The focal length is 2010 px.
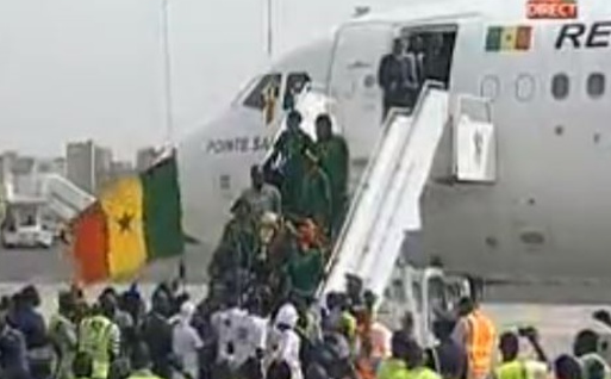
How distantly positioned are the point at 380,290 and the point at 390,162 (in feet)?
5.47

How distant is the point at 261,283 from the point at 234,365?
3.91 metres

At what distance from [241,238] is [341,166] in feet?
7.47

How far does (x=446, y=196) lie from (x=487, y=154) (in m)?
0.79

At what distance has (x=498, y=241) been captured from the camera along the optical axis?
77.5 ft

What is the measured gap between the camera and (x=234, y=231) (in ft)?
66.4

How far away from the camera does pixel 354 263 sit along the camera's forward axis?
21.4m

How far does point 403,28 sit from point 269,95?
2.19 metres

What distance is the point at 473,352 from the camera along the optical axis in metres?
16.5

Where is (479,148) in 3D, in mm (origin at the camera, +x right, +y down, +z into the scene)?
(2005, -474, 23188)

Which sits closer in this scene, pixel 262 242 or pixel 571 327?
pixel 262 242

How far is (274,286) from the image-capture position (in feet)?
62.4

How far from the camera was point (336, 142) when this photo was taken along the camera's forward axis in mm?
21864

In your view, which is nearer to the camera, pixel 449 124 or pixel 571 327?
pixel 449 124

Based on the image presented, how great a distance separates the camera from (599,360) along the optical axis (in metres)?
13.4

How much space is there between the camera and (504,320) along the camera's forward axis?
3202 cm

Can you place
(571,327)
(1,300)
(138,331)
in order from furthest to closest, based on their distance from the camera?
(571,327)
(1,300)
(138,331)

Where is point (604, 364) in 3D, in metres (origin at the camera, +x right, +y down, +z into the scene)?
(2.01, 1.17, 13.53)

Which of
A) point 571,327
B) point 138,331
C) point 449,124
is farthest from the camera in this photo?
point 571,327

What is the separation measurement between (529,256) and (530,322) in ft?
27.2

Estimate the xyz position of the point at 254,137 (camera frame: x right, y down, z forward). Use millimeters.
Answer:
(-637, -644, 24983)

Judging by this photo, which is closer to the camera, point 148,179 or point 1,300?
point 1,300

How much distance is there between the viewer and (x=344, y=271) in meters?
21.2
